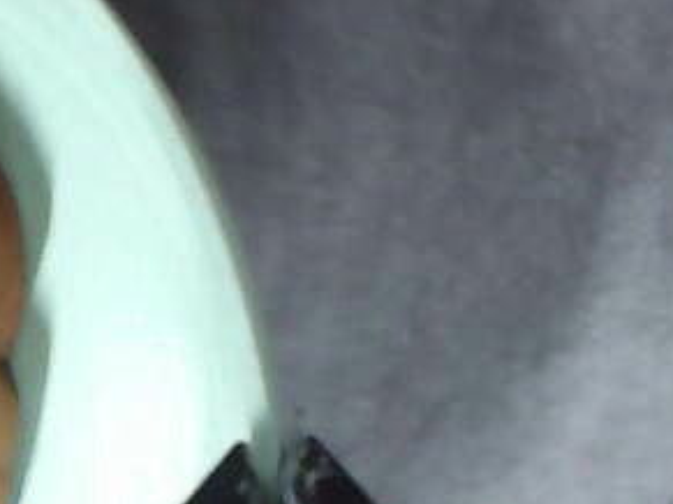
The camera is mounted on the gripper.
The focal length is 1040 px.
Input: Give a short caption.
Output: Pale curved rim beside grey fabric
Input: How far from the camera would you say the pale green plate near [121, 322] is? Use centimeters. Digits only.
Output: 16.2
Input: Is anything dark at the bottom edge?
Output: Yes, two dark tips show at the bottom edge.
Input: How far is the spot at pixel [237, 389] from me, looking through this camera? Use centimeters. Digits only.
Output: 14.9
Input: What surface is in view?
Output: A grey, cloth-like surface
